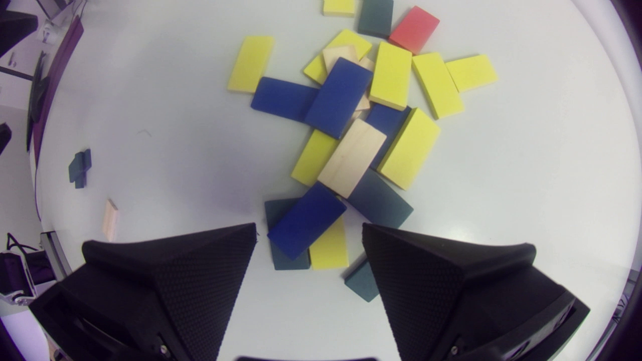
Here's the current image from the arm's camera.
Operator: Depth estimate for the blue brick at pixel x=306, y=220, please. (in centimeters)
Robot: Close to 11.9 cm.
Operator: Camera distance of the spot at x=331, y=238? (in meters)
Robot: 0.122 m, roughly.
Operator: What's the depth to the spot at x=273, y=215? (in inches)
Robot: Its depth is about 5.0 in.
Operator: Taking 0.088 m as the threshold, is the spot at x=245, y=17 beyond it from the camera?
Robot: yep
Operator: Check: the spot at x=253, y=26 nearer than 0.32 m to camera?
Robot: yep
